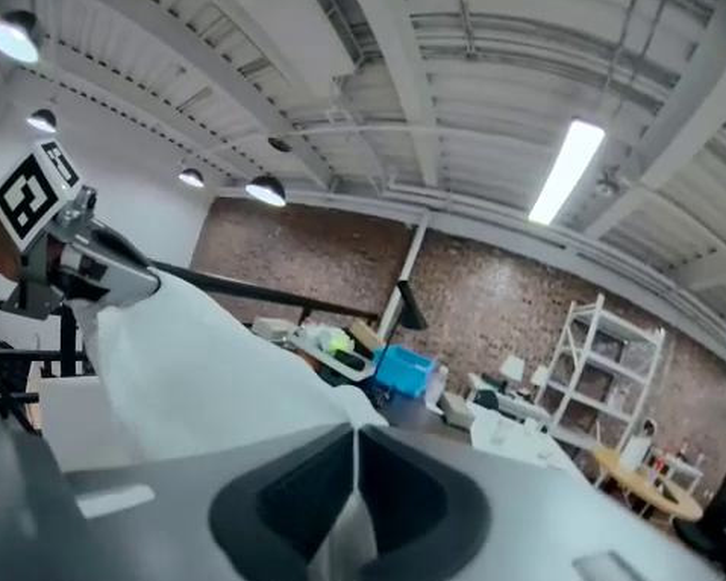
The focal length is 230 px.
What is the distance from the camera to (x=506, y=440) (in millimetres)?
806

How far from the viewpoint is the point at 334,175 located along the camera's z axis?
3.780 meters

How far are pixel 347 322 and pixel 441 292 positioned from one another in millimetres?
1377

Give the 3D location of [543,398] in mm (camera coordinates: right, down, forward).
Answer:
(2149, 1218, 2123)

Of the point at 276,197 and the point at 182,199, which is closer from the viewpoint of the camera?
the point at 276,197

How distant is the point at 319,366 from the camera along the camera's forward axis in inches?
36.84

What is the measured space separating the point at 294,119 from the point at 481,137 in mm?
2287

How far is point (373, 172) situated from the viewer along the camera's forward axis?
3213 millimetres

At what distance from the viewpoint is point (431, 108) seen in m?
1.764

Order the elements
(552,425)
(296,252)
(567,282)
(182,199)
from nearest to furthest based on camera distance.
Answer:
(552,425), (567,282), (296,252), (182,199)

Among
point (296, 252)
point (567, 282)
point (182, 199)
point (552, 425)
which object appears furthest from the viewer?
point (182, 199)

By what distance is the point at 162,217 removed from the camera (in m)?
4.305

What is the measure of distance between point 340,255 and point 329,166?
1.536 m

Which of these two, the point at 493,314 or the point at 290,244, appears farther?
the point at 290,244

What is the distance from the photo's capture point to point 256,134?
2.993 metres

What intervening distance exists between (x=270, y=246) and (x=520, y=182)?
4097 mm

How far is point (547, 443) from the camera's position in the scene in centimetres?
86.0

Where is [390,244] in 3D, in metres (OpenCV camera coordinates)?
(0.395, -0.662, 3.301)

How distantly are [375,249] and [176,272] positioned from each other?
2.808 meters

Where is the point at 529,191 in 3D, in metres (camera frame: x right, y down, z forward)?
(1.938, -1.185, 2.270)

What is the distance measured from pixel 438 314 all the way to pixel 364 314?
3.153 ft

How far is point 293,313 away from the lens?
146.26 inches

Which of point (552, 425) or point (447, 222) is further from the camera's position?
point (447, 222)
